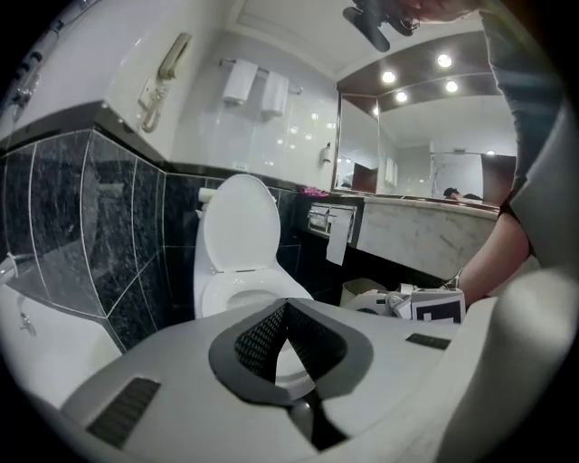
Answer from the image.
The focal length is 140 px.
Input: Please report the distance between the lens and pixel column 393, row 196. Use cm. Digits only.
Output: 88.9
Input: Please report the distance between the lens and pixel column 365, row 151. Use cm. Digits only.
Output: 103.9
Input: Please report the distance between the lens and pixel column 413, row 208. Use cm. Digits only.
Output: 35.8
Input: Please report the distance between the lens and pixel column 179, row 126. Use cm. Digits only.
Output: 52.4
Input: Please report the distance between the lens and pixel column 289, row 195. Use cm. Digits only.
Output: 95.7
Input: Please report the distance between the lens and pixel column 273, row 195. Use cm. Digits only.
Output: 89.8
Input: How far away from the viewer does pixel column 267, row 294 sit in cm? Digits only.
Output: 51.9
